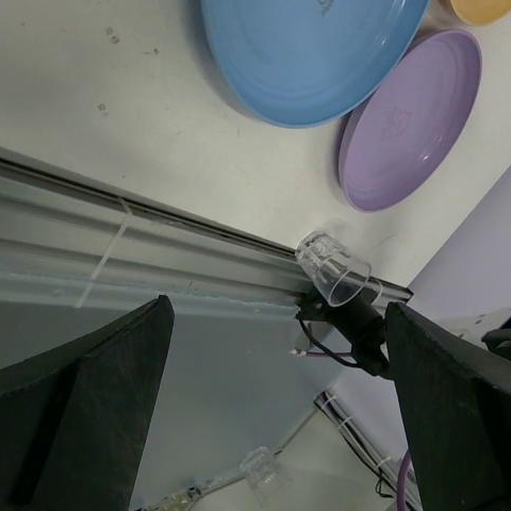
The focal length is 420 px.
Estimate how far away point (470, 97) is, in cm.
46.6
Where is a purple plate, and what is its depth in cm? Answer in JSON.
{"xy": [398, 135], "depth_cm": 46.0}
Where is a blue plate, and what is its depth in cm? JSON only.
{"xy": [301, 61], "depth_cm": 31.1}
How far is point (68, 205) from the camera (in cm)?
27.2
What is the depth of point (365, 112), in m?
0.40
